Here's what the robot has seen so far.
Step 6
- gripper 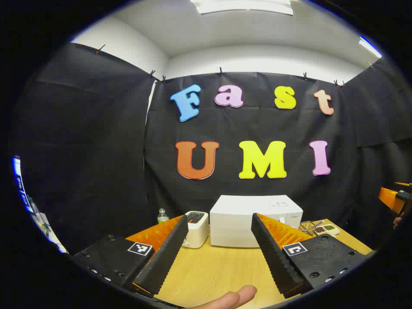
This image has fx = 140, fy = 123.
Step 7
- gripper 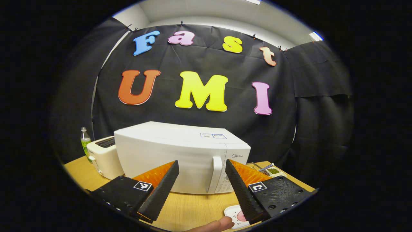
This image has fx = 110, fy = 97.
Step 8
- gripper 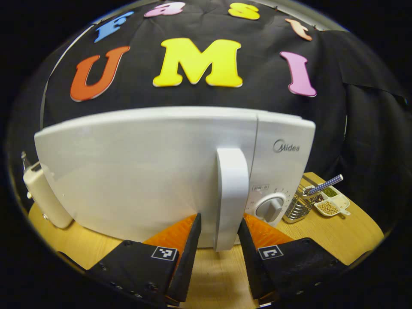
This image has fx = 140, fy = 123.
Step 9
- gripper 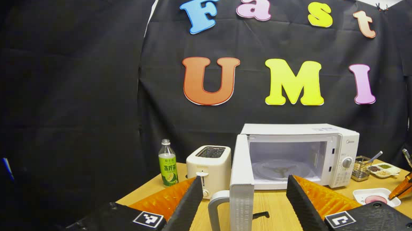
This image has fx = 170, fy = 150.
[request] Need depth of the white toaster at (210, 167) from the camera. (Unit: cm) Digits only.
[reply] 45.3
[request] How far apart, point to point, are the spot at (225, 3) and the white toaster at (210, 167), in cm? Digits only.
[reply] 102.9
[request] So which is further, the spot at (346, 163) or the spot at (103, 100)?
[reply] spot at (103, 100)
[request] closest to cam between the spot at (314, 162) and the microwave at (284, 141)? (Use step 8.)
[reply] microwave at (284, 141)
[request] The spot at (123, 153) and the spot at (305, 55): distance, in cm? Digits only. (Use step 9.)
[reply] 115.0
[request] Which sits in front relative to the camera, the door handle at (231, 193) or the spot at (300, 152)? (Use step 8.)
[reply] door handle at (231, 193)
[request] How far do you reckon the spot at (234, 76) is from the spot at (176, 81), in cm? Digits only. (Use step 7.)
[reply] 41.0
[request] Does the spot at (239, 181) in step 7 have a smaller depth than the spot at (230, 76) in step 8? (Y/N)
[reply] Y.
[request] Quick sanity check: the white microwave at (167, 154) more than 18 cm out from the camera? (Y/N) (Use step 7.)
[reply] Y.
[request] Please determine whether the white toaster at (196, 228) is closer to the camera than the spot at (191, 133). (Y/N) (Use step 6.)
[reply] Y.
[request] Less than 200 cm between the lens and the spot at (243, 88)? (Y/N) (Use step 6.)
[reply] Y.
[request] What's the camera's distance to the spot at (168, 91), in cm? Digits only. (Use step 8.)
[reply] 44.2
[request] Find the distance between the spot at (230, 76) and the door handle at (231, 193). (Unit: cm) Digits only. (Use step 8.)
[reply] 51.2
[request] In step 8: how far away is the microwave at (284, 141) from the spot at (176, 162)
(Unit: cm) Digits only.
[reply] 9.8
